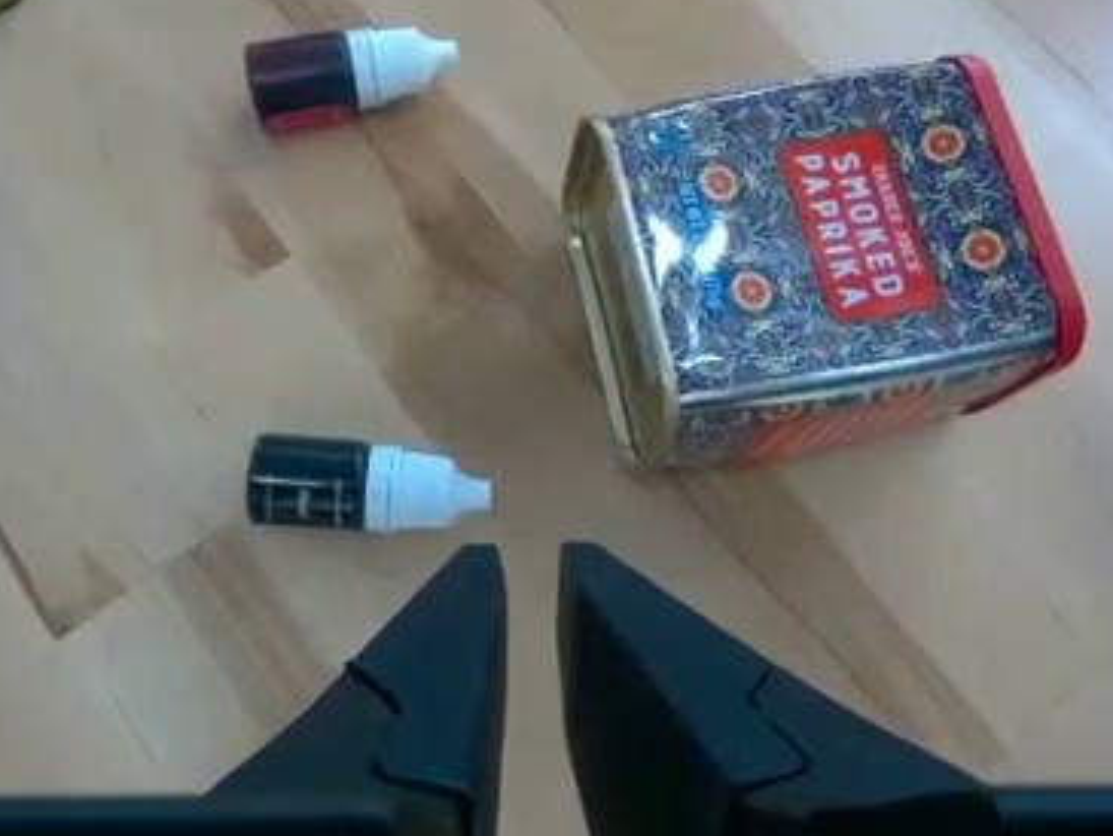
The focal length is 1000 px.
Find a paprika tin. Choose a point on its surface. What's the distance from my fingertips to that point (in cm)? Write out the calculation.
Where the fingertips would meet: pixel (549, 604), depth ~ 10.9 cm
Paprika tin: pixel (827, 251), depth ~ 18.2 cm
Ahead = object depth - fingertip depth = 18.2 - 10.9 = 7.3 cm
Right of the fingertips ~ 5.9 cm
Down from the fingertips ~ -5.2 cm
Total distance = sqrt(ahead**2 + right**2 + down**2) = sqrt(7.3**2 + 5.9**2 + (-5.2)**2) = 10.7 cm
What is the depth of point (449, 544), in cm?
21.1
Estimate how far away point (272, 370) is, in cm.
22.1
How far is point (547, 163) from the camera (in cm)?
23.5
